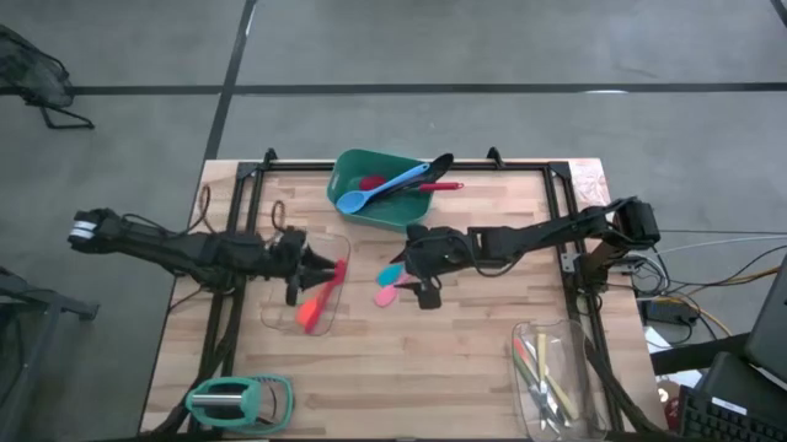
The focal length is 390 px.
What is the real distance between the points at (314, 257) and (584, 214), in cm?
53.5
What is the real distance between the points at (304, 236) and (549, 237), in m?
0.504
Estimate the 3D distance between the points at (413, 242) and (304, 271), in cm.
24.6
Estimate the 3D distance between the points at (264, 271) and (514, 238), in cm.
49.5
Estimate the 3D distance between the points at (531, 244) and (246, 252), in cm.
52.1
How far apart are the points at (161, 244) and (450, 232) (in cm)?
55.6
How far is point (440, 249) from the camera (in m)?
0.733
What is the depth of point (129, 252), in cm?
82.3
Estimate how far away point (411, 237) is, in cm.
86.1
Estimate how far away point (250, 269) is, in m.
0.782
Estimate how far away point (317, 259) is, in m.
0.843
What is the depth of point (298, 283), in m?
0.738
